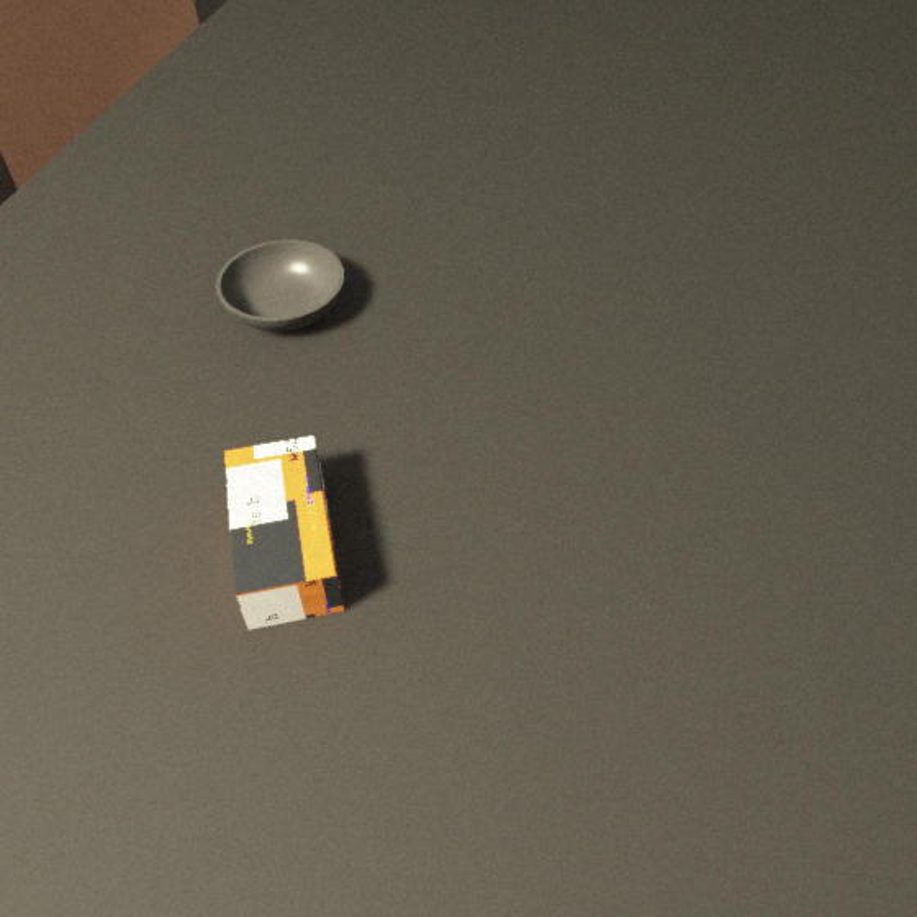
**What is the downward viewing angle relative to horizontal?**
50 degrees

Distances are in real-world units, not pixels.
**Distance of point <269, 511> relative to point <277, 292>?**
21.1 cm

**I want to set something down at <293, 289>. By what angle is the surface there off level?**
2 degrees

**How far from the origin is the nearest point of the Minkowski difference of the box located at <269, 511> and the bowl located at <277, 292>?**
10.8 cm

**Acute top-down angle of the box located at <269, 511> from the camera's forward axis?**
12 degrees

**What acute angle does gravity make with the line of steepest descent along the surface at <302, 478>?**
90 degrees

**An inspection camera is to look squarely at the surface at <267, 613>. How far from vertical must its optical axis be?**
90 degrees

